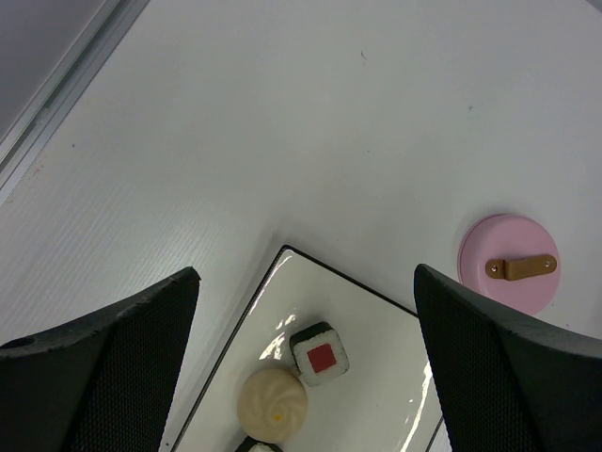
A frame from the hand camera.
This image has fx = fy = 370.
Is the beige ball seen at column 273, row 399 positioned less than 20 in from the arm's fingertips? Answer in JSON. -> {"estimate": true}
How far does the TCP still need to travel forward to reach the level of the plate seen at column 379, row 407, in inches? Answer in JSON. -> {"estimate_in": 0.3}
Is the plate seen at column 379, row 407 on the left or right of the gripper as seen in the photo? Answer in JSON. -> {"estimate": "right"}
